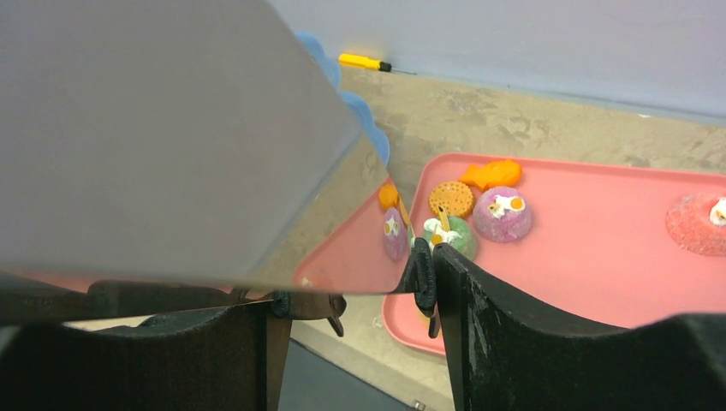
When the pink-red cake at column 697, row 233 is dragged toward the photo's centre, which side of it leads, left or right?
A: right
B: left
B
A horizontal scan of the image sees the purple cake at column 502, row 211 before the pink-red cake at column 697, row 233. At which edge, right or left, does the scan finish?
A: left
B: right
B
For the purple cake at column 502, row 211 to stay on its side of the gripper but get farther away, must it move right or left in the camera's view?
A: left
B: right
B
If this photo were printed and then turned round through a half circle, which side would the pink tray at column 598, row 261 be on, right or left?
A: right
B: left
B
